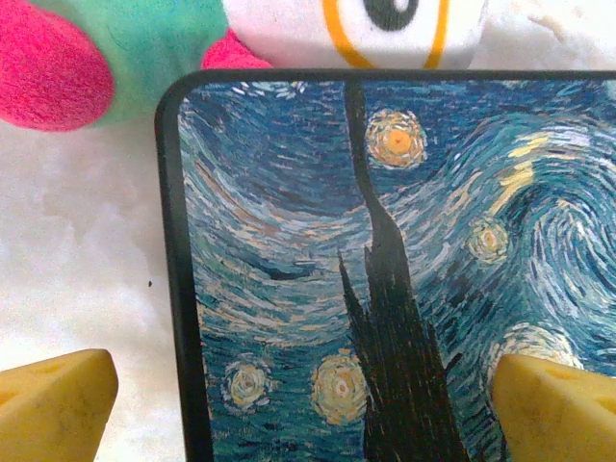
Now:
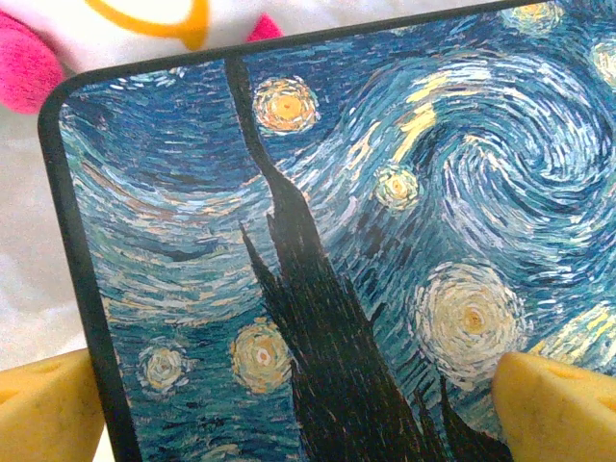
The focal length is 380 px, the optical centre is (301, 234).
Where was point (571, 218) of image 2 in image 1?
out of view
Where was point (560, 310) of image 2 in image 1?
out of view
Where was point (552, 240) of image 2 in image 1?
out of view
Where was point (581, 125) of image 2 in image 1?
out of view
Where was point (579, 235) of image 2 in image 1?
out of view
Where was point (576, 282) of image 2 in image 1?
out of view
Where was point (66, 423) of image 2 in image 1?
on the gripper
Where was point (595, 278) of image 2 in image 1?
out of view
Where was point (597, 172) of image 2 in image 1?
out of view
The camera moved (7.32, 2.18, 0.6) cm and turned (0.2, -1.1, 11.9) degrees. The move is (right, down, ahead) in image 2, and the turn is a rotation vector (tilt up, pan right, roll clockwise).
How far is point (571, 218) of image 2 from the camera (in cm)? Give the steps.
Match in image 1: out of view, so can't triangulate
Estimated depth ≈ 11.8 cm
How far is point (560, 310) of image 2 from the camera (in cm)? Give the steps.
Match in image 1: out of view, so can't triangulate
Estimated depth ≈ 10.9 cm
